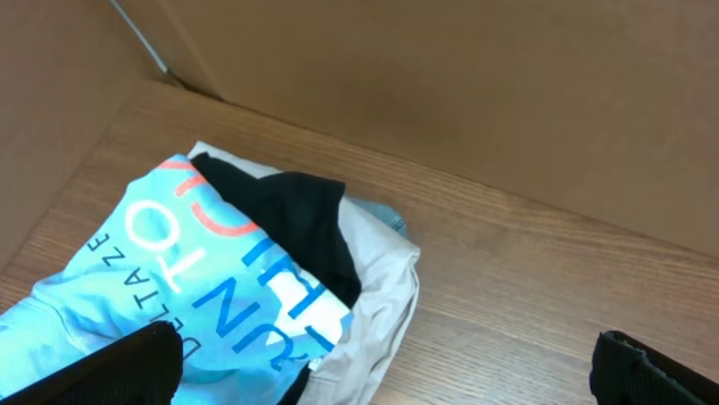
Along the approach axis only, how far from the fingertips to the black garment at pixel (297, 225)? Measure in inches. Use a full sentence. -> Along where the gripper points, the separation between its tips and the black garment at pixel (297, 225) is 10.3 inches.
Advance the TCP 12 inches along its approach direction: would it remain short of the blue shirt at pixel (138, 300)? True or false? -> False.
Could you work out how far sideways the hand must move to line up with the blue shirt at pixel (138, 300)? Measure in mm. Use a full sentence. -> I need to move sideways to line up with the blue shirt at pixel (138, 300), and the move is 164 millimeters left.
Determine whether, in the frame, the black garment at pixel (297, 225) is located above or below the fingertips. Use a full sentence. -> The black garment at pixel (297, 225) appears above the fingertips in the frame.
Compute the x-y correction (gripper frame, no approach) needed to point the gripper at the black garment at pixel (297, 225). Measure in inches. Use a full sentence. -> To line the gripper up with the black garment at pixel (297, 225) in its own frame, it should move 3.2 inches left and 4.8 inches down.
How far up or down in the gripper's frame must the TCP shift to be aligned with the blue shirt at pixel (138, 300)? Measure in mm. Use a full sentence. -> The up/down offset of the blue shirt at pixel (138, 300) from the tool axis, in the end effector's frame, is 115 millimeters down.
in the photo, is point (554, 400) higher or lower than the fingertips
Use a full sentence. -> Point (554, 400) is lower in the photo.
